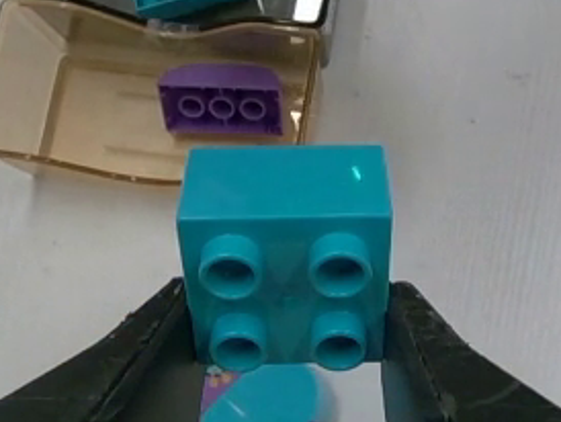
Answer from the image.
In top-left-origin pixel coordinates, would checking whether the y of the purple brick near (207, 97) exceeds the y of the square teal brick near (285, 228) return true? No.
Reading the photo as a north-up map, which of the purple brick near (207, 97) or the square teal brick near (285, 228) would you reach first when walking in from its southern edge? The square teal brick.
